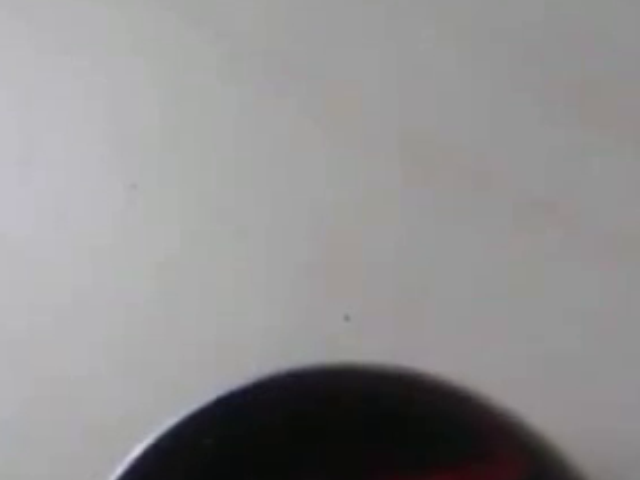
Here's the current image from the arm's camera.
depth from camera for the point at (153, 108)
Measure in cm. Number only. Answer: 22.9
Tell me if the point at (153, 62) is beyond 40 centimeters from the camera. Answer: no
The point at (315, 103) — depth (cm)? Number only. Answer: 22.2
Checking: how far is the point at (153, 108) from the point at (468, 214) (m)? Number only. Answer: 0.068
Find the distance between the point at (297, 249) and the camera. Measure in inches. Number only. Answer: 8.4
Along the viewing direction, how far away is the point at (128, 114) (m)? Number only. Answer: 0.229
